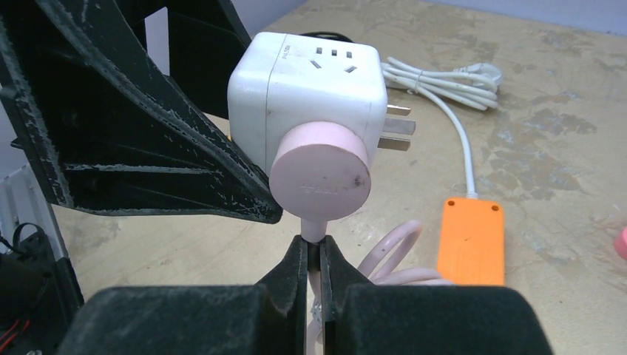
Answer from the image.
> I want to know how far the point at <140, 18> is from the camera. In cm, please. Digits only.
13.7
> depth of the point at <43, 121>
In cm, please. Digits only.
9.3
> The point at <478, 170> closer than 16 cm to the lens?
nope
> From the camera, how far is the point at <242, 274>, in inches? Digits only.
13.1
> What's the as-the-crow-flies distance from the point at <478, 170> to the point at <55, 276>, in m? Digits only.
0.499
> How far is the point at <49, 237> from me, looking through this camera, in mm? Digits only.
428
